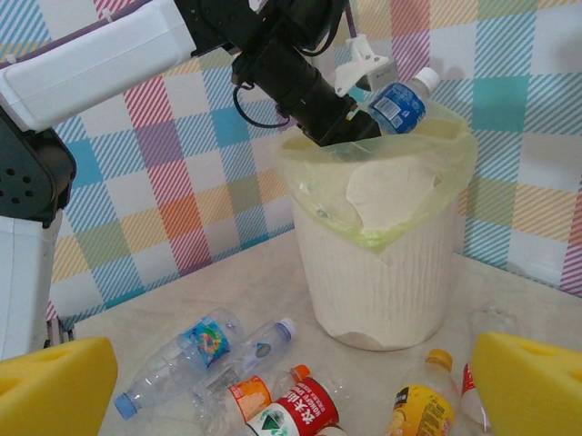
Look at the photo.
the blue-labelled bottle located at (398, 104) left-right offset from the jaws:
right 5.3 in
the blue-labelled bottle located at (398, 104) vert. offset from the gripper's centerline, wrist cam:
up 0.2 in
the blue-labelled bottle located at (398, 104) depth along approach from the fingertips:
15.4 in
